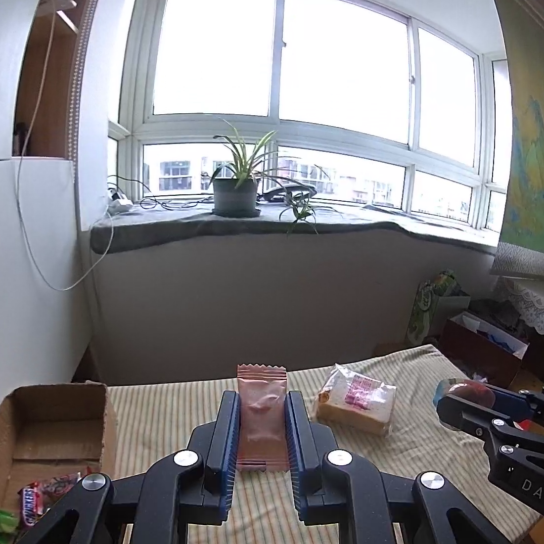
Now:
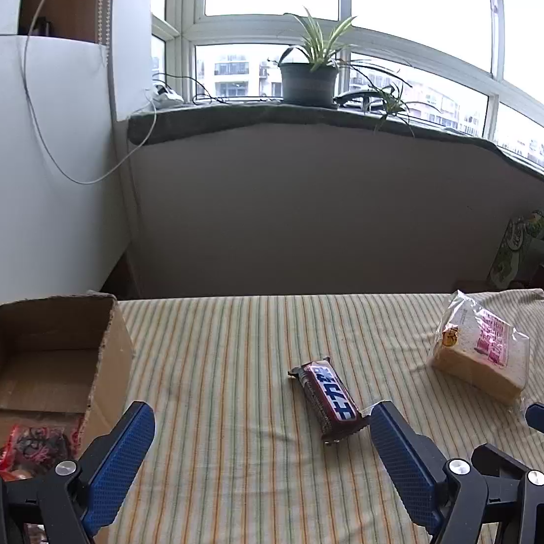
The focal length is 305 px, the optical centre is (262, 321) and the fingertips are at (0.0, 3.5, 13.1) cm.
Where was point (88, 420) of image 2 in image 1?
[103, 462]
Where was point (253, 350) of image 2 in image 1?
[195, 416]
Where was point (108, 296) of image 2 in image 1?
[100, 384]
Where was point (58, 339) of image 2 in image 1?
[62, 413]
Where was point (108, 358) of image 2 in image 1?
[108, 422]
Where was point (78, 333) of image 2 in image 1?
[77, 408]
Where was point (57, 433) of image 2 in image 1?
[75, 472]
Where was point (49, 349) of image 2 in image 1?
[55, 419]
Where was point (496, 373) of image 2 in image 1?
[363, 415]
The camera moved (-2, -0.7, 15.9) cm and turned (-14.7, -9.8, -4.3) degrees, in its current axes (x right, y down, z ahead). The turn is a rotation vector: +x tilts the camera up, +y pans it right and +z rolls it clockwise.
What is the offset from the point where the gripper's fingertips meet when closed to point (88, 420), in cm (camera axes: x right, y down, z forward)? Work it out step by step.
In image 1: (103, 462)
Lens distortion: too large to triangulate
Depth ≈ 14.9 cm
Right of the camera ≈ -10.1 cm
Down from the camera ≈ 5.7 cm
From the fingertips = (right, down, depth) - fingertips = (-10.1, 5.7, 14.9) - (0.0, 3.5, 13.1) = (-10.1, 2.2, 1.8) cm
Between the fingers? no
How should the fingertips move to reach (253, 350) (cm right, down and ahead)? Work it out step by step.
In image 1: (195, 416)
Lens distortion: too large to triangulate
Depth ≈ 27.3 cm
Right of the camera = (x - centre x) · depth / focal length = (253 - 262) · 27.3 / 305 = -0.8 cm
Down from the camera = (y - centre y) · depth / focal length = (350 - 321) · 27.3 / 305 = 2.6 cm
From the fingertips = (right, down, depth) - fingertips = (-0.8, 2.6, 27.3) - (0.0, 3.5, 13.1) = (-0.8, -0.9, 14.2) cm
Between the fingers? no
